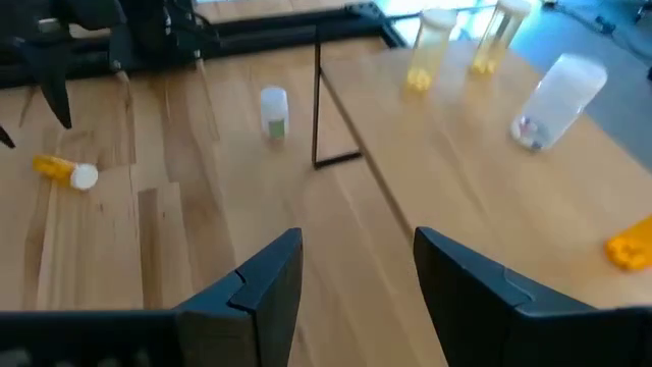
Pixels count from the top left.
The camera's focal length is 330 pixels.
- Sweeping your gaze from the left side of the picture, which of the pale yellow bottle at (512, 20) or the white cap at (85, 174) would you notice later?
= the pale yellow bottle
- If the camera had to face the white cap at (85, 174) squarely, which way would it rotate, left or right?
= left
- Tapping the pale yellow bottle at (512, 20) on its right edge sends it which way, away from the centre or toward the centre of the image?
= toward the centre
